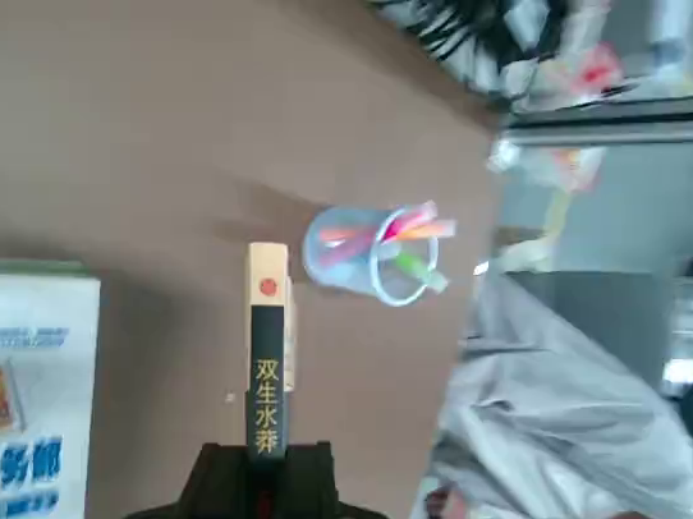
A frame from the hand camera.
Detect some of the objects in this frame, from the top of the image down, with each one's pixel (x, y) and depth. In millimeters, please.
1. orange marker: [436, 228], 448 mm
2. pink marker: [356, 246], 442 mm
3. clear plastic cup: [350, 249], 448 mm
4. green marker: [411, 265], 463 mm

